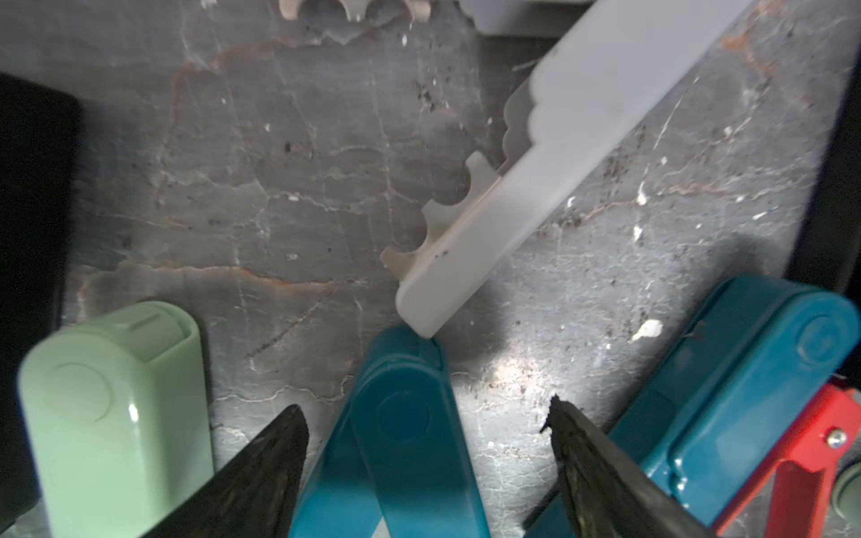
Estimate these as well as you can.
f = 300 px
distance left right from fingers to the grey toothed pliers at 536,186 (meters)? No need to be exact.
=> 0.03 m to the right.
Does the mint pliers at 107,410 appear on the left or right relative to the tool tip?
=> Left.
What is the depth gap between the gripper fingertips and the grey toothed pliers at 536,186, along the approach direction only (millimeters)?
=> About 20 mm.
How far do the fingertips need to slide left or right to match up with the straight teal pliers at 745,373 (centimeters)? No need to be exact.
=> 10 cm to the right.
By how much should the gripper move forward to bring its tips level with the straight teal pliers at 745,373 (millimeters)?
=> About 10 mm.
